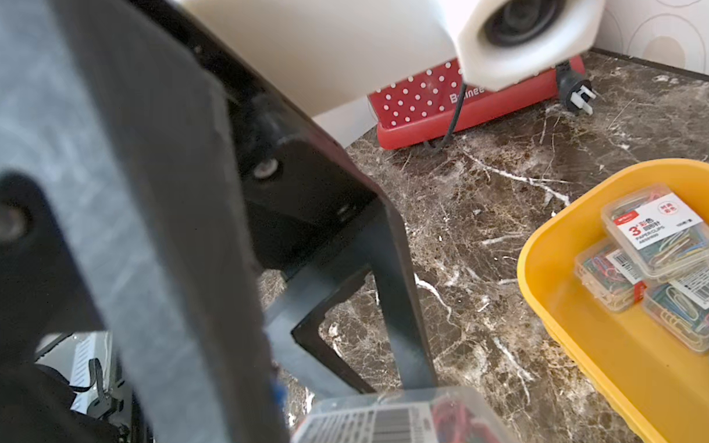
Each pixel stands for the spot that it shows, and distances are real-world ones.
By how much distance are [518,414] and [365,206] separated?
0.237 m

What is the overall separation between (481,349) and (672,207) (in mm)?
179

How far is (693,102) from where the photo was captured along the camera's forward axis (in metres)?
0.377

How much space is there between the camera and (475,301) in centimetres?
35.6

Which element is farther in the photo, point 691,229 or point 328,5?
point 691,229

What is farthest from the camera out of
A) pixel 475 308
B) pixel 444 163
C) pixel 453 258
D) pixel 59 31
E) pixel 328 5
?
pixel 444 163

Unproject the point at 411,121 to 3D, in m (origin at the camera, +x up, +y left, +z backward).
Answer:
(0.122, -0.080, -0.535)

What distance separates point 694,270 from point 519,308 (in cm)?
13.1

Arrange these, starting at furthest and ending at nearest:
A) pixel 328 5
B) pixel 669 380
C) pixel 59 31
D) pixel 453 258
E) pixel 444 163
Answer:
pixel 444 163
pixel 453 258
pixel 669 380
pixel 328 5
pixel 59 31

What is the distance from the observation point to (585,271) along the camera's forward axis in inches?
11.63

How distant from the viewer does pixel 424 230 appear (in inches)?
17.66

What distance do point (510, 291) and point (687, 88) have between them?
0.962 feet

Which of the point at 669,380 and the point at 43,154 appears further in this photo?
the point at 669,380

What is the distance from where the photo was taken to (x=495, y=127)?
1.659 ft

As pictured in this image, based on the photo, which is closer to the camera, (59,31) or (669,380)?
(59,31)

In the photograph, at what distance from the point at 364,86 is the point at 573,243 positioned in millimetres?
265

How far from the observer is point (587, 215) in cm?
29.3

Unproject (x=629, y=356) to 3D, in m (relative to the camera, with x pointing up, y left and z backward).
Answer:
(-0.092, -0.202, -0.255)

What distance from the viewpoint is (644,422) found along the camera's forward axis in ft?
0.588

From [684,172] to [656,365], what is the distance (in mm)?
136

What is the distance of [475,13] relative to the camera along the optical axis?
8.4 cm

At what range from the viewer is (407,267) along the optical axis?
119 mm

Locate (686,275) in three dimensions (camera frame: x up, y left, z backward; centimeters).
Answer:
(-3.5, -23.7, -24.7)
